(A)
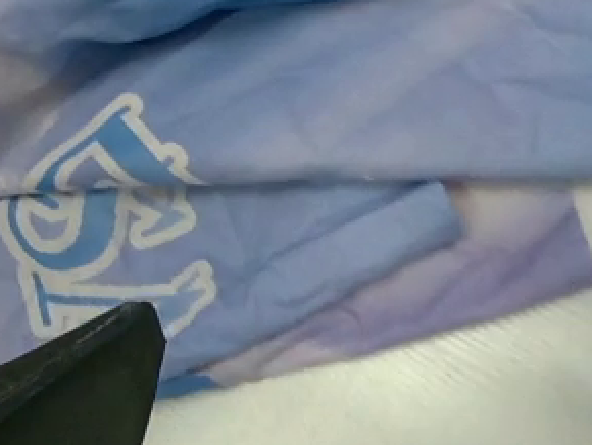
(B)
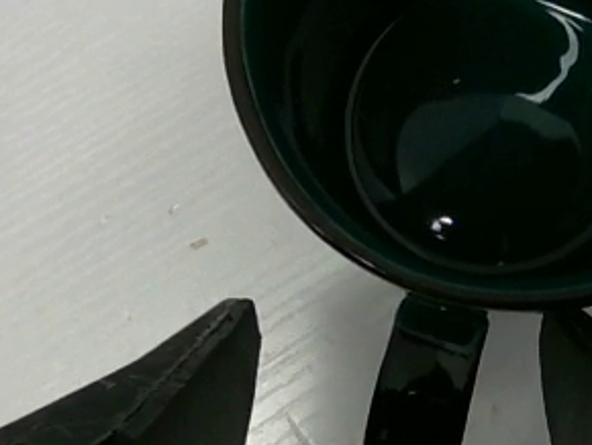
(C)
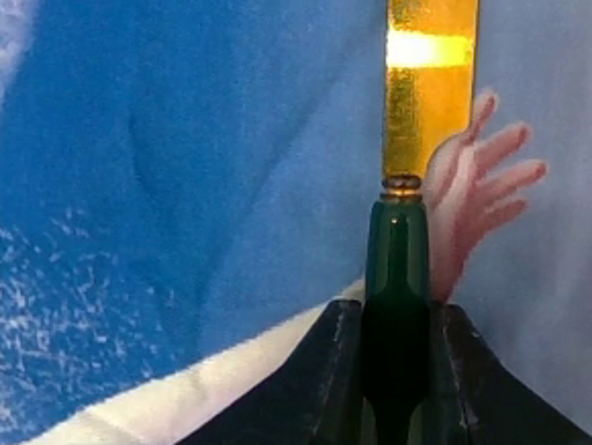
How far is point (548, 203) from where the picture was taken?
Approx. 14.0 cm
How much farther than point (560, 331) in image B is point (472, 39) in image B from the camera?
Approx. 4.2 cm
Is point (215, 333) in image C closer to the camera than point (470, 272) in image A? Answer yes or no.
Yes
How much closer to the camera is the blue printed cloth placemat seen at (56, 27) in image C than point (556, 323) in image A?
15.0 cm
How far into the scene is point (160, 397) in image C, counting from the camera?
Approx. 16.1 cm
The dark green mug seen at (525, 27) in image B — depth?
Approx. 16.5 cm
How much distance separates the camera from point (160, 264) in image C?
Approx. 15.6 cm
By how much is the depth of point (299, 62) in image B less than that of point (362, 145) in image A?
17.4 cm
